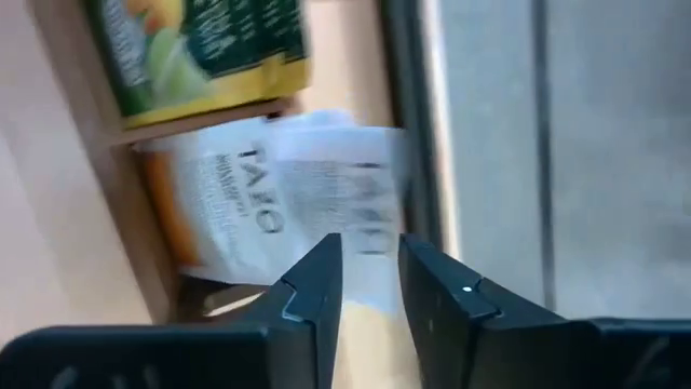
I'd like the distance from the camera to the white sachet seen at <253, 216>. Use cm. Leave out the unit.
13.1
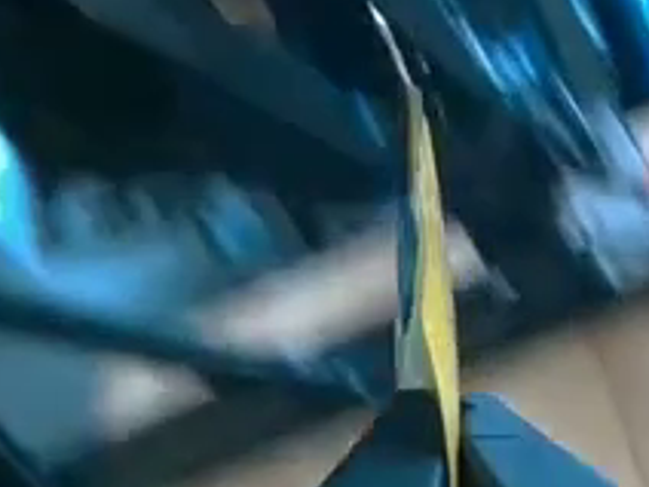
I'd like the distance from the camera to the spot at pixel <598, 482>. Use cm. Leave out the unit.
8.1
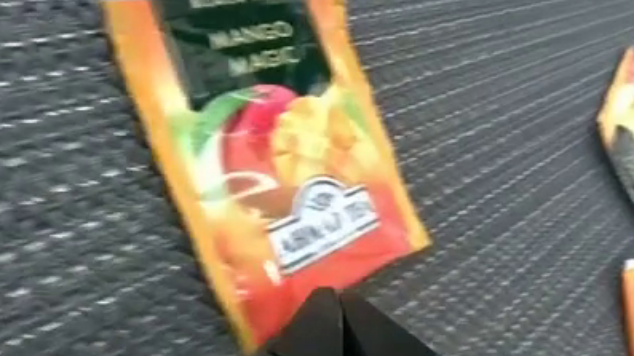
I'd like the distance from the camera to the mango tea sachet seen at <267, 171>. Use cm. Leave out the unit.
11.9
